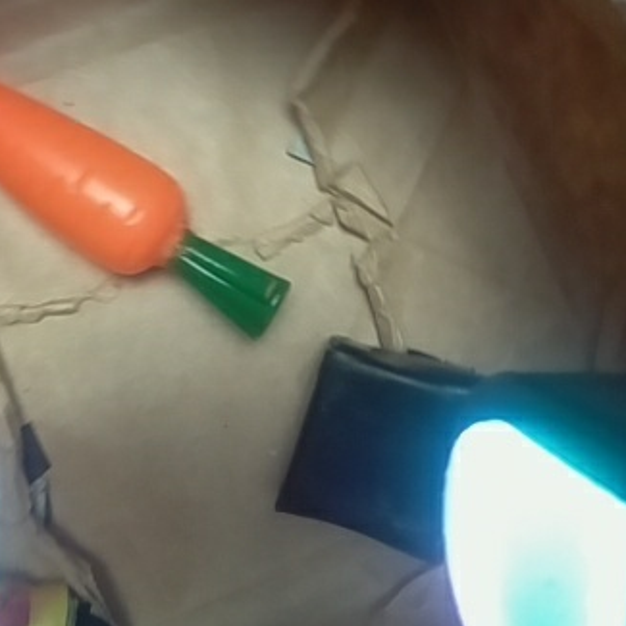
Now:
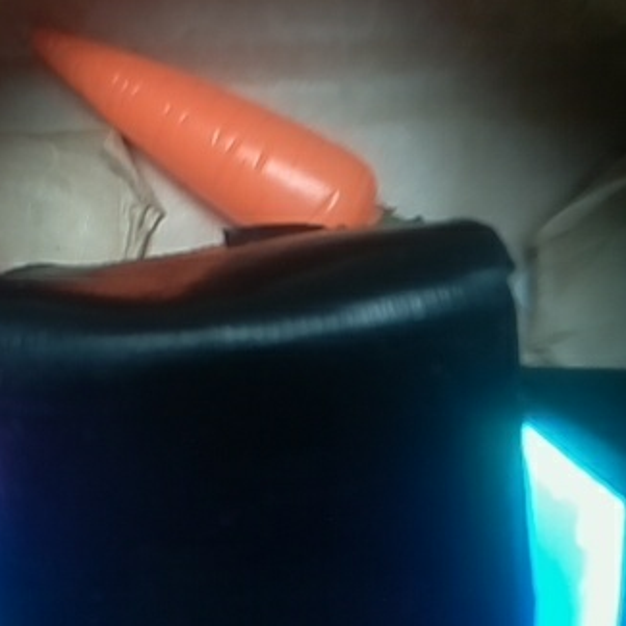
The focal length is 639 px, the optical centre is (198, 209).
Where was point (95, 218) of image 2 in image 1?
out of view
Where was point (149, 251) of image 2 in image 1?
out of view
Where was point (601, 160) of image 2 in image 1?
[327, 20]
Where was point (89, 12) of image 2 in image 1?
out of view
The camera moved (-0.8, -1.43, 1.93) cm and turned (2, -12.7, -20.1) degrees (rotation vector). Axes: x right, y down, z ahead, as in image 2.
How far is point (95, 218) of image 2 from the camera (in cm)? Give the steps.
Same point in image 1: out of view, so can't triangulate
Depth ≈ 16.9 cm
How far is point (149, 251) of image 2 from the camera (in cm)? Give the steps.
Same point in image 1: out of view, so can't triangulate
Depth ≈ 16.8 cm
